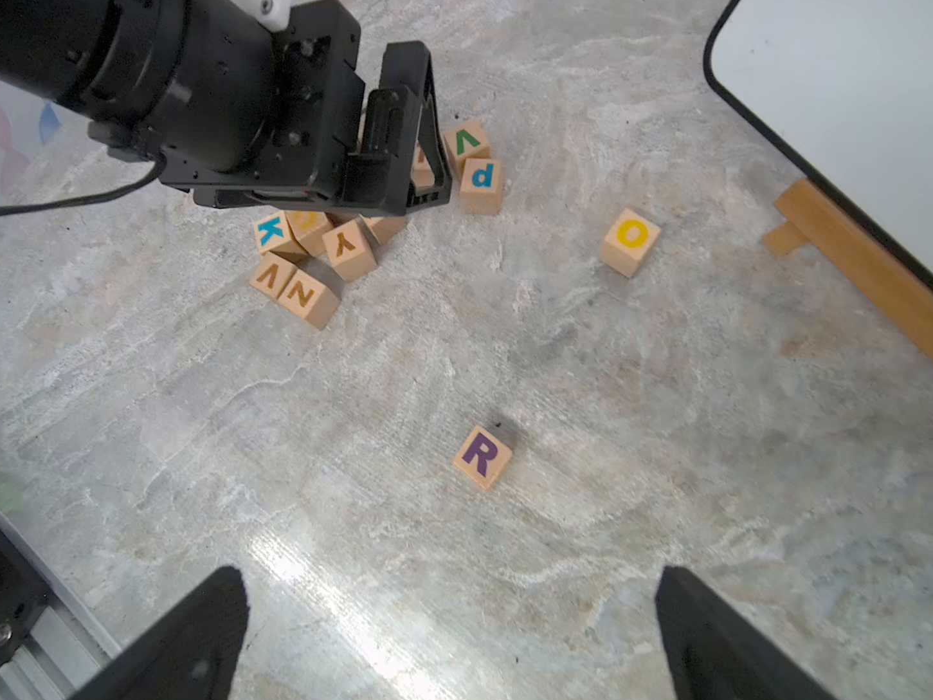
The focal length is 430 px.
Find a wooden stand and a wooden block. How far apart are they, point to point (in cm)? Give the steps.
Wooden stand: at (852, 248), depth ≈ 25.3 cm
Wooden block: at (483, 457), depth ≈ 28.2 cm
Offset across the image ≈ 24.7 cm
Depth offset = 28.2 − 25.3 = 2.9 cm
Total distance = √(offset across the image² + depth offset²) = √(24.7² + 2.9²) = 24.9 cm
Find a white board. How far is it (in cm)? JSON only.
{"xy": [921, 71], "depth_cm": 22.2}
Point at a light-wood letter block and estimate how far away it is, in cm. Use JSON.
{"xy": [308, 298], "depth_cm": 33.6}
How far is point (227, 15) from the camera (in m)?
0.15
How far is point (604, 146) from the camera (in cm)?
36.3
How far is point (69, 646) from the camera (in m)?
0.32
